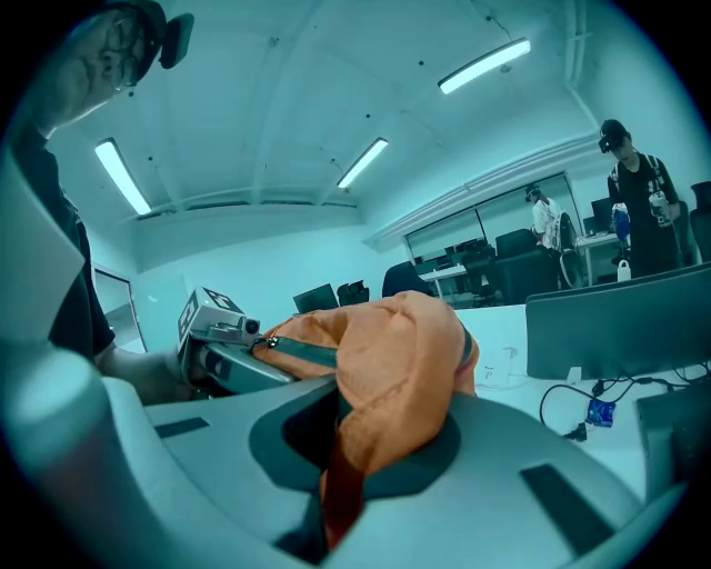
Which of these is closer to the viewer: pixel (x=421, y=355) or pixel (x=264, y=240)?
pixel (x=421, y=355)

So how far is pixel (x=211, y=257) from the orange fabric at (x=399, y=367)? Report lengths in metres.
3.41 metres

Estimate depth: the orange fabric at (x=399, y=367). Report lengths in metres.
0.08 metres

